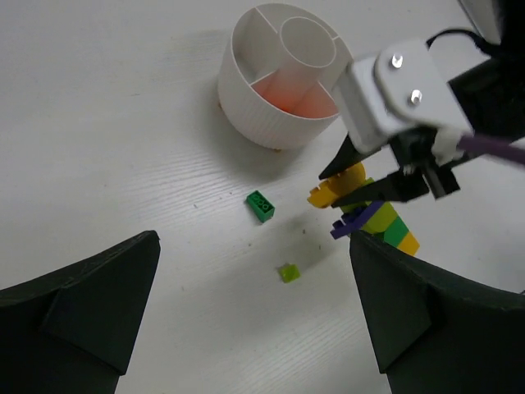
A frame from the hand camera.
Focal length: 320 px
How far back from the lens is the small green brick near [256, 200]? 0.367 metres
